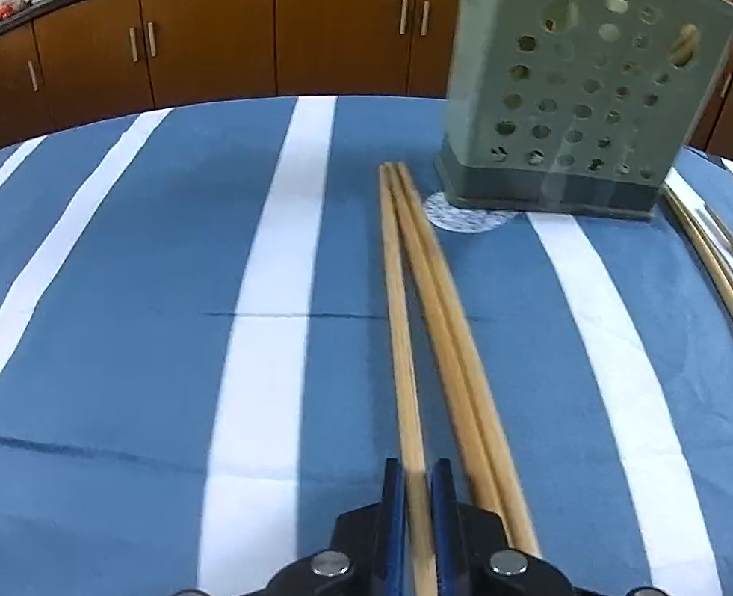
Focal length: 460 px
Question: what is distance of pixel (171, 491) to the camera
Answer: Roughly 12 cm.

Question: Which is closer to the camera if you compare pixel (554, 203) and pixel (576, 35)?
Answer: The nearer one is pixel (576, 35).

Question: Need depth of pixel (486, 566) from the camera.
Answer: Estimated at 7 cm.

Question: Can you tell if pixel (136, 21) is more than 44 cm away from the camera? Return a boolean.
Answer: true

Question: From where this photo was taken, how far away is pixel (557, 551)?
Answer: The camera is 10 cm from pixel (557, 551).

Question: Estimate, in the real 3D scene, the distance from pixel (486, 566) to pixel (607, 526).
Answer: Somewhere around 7 cm.

